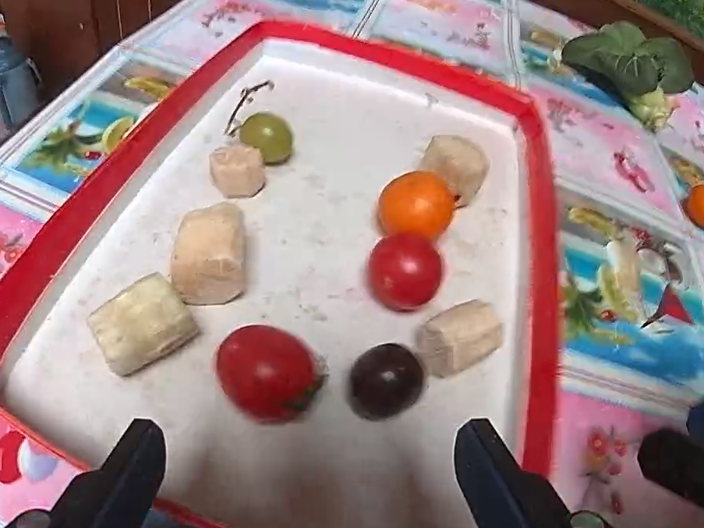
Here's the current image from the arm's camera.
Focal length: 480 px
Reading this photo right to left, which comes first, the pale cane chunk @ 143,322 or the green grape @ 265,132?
the green grape
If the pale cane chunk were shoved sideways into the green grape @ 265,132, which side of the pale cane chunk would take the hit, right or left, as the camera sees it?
right
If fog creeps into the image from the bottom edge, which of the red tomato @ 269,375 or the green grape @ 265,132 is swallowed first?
the red tomato
